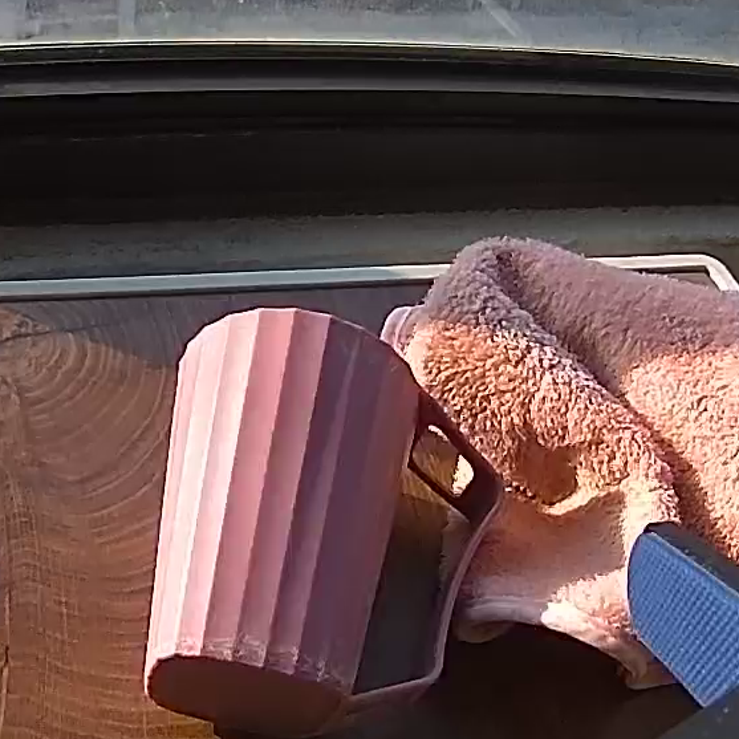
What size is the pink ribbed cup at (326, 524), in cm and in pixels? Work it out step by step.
Actual size ≈ 11.7 cm
Opposite edges: (301, 737), (351, 321)
Size in the image = √((351 − 301)² + (737 − 321)²) = 419 px
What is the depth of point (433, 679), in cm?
25.8
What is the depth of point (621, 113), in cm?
50.9
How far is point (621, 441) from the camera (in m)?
0.28
